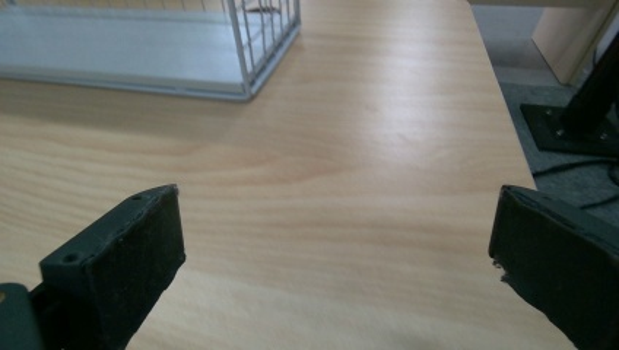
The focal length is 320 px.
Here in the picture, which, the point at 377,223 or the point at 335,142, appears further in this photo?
the point at 335,142

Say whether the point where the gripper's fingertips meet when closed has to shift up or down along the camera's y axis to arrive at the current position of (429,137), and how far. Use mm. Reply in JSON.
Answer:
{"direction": "up", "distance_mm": 31}

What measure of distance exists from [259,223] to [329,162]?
0.059 meters

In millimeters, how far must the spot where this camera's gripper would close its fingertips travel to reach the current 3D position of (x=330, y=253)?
50

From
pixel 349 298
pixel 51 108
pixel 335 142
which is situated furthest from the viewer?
pixel 51 108

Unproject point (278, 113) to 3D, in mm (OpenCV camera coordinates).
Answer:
(-23, -46, 237)

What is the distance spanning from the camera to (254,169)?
7.70 inches

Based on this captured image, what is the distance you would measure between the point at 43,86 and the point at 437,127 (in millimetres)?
344

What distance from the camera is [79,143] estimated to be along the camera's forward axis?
0.742ft

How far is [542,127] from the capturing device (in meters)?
1.244

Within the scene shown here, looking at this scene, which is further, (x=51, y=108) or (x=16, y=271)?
(x=51, y=108)

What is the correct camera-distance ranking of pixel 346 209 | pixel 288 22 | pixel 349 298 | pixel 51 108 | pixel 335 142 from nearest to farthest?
1. pixel 349 298
2. pixel 346 209
3. pixel 335 142
4. pixel 51 108
5. pixel 288 22

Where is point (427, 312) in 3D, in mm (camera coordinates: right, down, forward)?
(48, 56, 129)

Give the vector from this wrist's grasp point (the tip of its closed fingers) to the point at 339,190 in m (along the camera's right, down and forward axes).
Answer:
(0.008, 0.002, 0.067)

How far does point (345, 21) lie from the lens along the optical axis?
35.9cm

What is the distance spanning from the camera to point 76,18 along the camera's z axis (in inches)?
14.95

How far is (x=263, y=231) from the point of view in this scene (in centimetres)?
16.3

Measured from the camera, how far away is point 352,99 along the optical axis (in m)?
0.243

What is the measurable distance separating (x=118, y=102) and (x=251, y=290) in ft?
0.689

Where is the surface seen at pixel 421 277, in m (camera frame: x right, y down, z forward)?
(0.049, 0.045, 0.139)

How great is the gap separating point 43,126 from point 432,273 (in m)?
0.294

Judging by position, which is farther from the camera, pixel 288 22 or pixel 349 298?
pixel 288 22

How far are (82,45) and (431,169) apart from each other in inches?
13.90

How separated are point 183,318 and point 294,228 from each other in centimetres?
6.4

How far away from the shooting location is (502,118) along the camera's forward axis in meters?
0.215

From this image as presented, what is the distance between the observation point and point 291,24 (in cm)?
33.5

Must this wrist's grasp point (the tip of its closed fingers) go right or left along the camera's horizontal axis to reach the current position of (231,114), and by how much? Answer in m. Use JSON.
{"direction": "left", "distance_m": 0.067}
